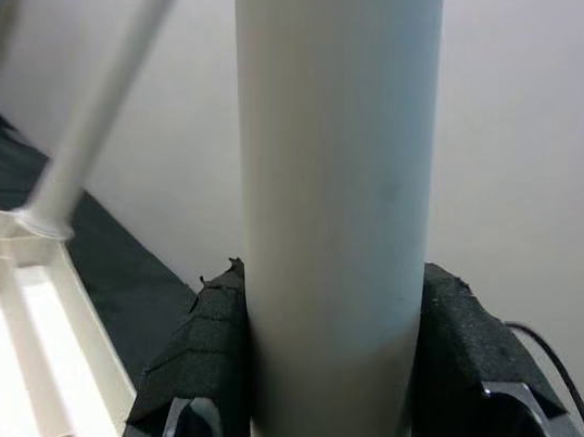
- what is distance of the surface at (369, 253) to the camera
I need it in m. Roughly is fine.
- 0.06 m
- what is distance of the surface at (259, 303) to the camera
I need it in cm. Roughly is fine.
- 7 cm
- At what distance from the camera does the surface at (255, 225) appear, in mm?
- 69 mm
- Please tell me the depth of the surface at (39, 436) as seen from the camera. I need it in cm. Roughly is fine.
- 28 cm
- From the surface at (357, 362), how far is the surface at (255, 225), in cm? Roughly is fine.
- 3 cm
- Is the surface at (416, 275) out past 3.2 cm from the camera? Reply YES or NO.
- YES
